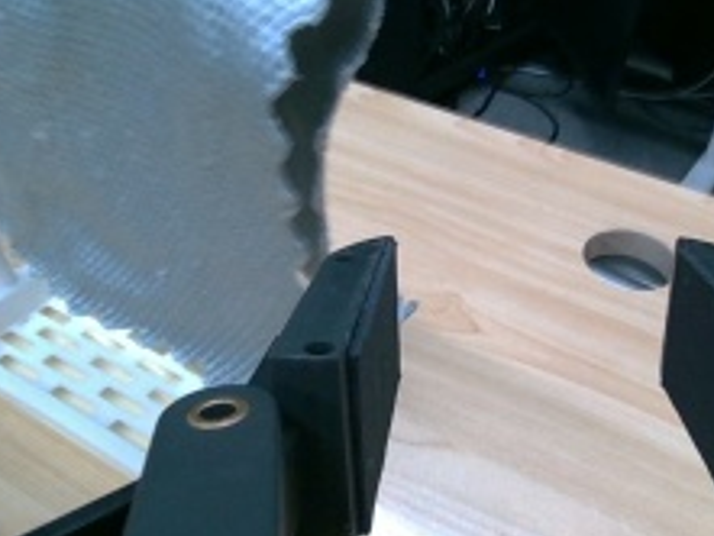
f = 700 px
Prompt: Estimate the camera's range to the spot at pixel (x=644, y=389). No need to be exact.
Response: 28 cm

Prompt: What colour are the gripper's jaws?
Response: The gripper's jaws are black.

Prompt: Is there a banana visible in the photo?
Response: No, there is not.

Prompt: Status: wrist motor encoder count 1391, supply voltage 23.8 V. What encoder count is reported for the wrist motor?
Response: The reported wrist motor encoder count is 1391.

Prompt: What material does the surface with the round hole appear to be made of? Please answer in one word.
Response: Wood

